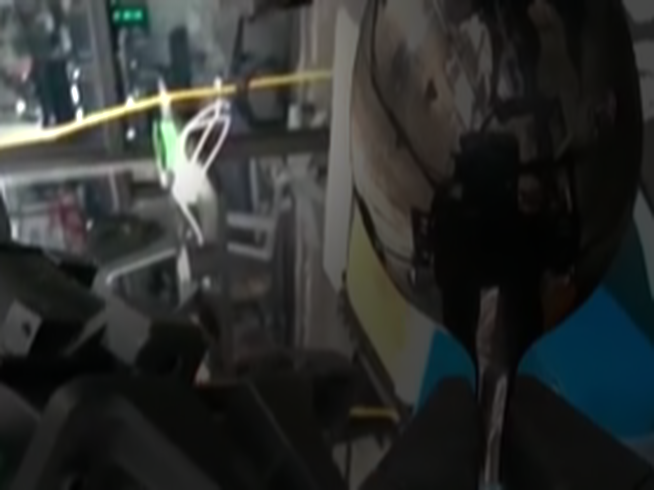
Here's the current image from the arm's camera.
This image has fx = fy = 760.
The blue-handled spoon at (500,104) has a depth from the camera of 0.097 m.
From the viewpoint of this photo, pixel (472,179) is 0.100 m away.
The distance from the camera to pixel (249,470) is 0.142 m.
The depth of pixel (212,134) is 2.073 m.
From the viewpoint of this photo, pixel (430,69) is 0.100 m away.
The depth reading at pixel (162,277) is 2.990 m.
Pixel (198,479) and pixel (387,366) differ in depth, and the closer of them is pixel (198,479).
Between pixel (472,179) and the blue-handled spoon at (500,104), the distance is 0.010 m.
